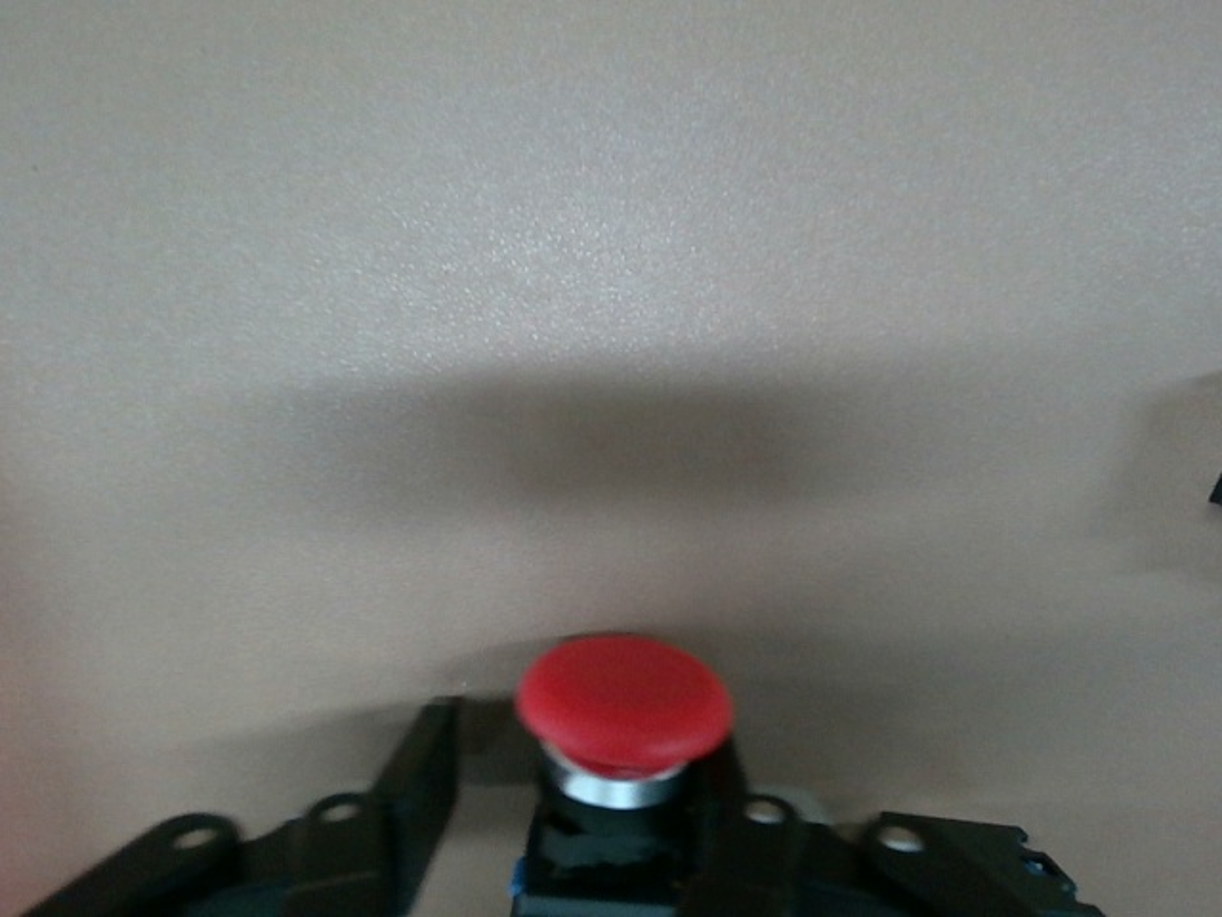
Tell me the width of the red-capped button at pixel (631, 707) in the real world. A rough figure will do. around 4 cm
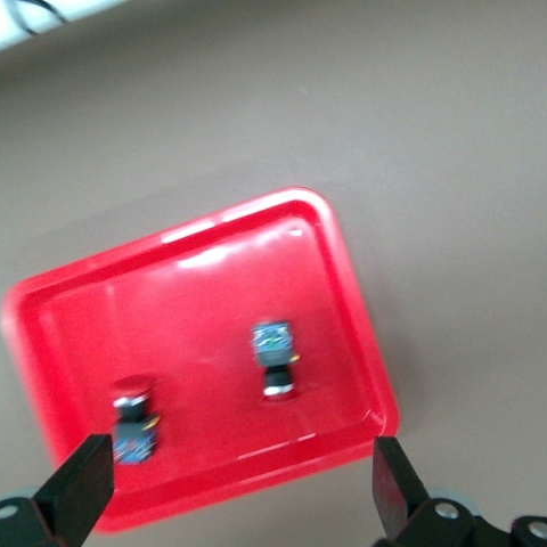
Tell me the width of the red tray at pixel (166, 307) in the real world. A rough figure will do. around 33 cm
